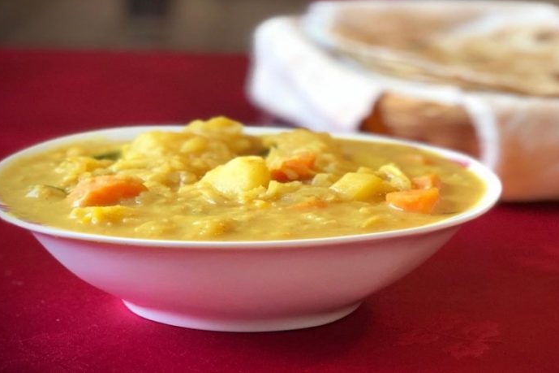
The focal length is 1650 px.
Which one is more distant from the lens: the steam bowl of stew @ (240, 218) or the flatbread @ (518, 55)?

flatbread

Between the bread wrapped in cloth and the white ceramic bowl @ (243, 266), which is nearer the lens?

white ceramic bowl

